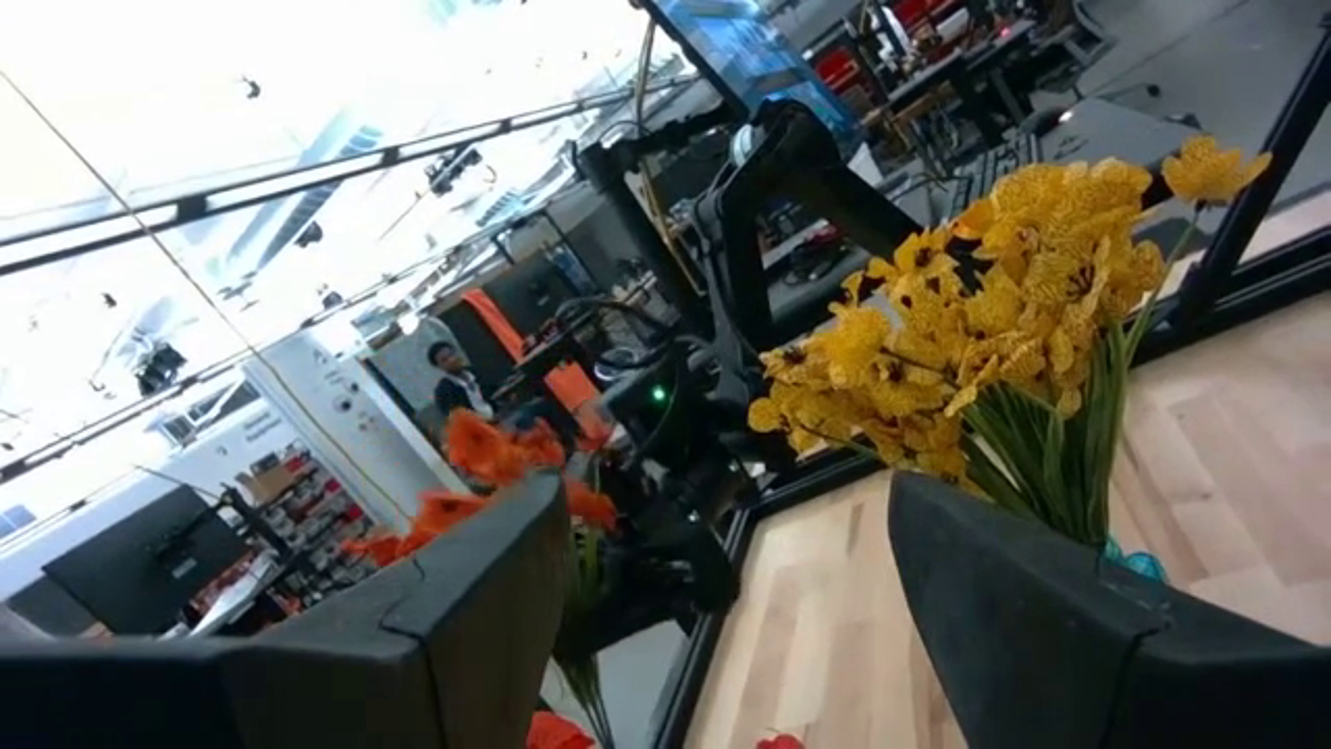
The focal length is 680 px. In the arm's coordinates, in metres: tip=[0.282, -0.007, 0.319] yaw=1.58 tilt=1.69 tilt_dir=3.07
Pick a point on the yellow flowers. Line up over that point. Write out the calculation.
Yellow flowers: at (999, 292)
Going straight down, the gripper lands: below the image
Gap right in the image ≈ 0.102 m
Gap up in the image ≈ 0.139 m
Image right, in the arm's axes = (cos(yaw), sin(yaw)) = (cos(1.58), sin(1.58)) = (-0.009, 1.000)
Image up, in the arm's axes = (-sin(yaw), cos(yaw)) = (-1.000, -0.009)
Move = gap right × image right + gap up × image up = 0.102 × (-0.009, 1.000) + 0.139 × (-1.000, -0.009) = (-0.140, 0.101) m
Target = tip + move = (0.282, -0.007) + (-0.140, 0.101) = (0.142, 0.094) m
Distance to move = √((-0.140)² + 0.101²) = 0.173 m
Already lined up (within 0.02 m)? 0.173 ≥ 0.02, so no
